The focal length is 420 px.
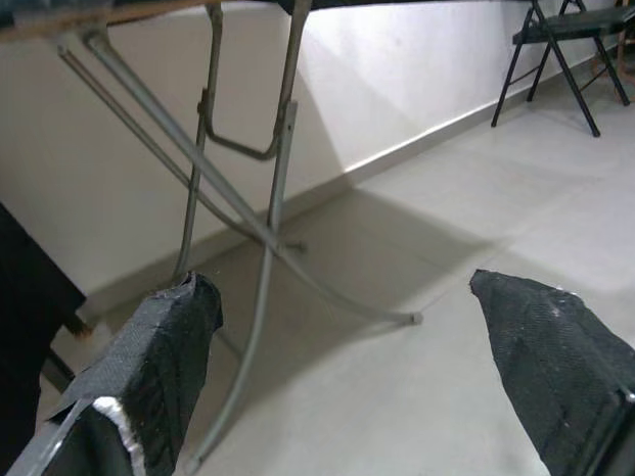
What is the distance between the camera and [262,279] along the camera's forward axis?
780mm

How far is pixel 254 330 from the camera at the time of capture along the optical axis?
79.2 centimetres

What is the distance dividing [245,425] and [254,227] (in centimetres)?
43.4

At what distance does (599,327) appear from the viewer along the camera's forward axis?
0.237 ft

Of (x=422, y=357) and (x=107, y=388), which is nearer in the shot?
(x=107, y=388)

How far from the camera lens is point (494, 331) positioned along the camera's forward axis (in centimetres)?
9.7

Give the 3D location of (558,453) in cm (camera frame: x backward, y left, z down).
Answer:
(-7.3, -4.2, 3.8)

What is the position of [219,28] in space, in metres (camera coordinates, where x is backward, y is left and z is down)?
(-0.888, 0.208, -0.444)

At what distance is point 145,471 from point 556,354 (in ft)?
0.239

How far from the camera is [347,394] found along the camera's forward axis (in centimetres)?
89.0

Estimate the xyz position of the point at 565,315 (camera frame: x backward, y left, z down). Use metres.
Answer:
(-0.075, -0.045, 0.014)

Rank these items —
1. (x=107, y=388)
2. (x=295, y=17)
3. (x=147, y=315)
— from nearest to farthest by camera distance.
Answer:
(x=107, y=388) → (x=147, y=315) → (x=295, y=17)

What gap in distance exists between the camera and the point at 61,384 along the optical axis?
912 millimetres

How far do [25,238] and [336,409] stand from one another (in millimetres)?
736

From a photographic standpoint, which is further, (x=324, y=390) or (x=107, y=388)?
(x=324, y=390)

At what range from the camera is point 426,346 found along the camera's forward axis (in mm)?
956

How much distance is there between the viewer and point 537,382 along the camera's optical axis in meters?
0.078

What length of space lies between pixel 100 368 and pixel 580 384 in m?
0.077

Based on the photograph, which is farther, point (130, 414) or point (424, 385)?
point (424, 385)

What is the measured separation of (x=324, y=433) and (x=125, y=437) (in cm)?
84.5

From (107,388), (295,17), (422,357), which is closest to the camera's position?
(107,388)

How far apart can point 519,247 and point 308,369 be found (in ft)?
2.311

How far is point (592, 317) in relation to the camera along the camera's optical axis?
7.5 centimetres
